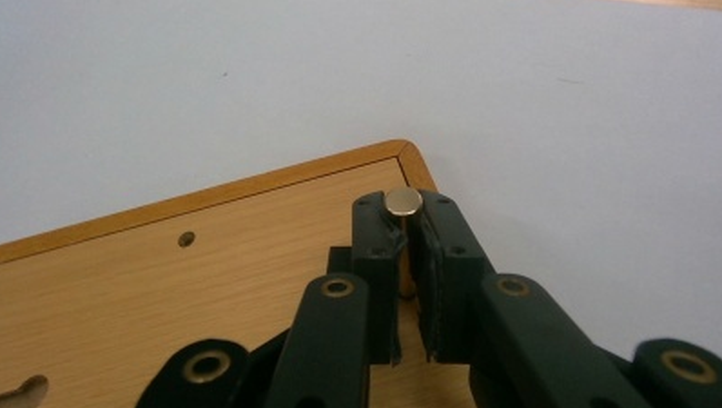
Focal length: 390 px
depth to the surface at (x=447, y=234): 3.2 in.
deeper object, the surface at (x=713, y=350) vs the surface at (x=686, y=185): The surface at (x=686, y=185).
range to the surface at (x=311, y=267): 4.2 in.
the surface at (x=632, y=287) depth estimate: 4.9 in.
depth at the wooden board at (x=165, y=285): 4.2 in.
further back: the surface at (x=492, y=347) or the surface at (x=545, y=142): The surface at (x=545, y=142).
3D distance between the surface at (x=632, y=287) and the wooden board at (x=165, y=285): 5.6 in.
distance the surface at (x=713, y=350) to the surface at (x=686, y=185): 2.4 in.
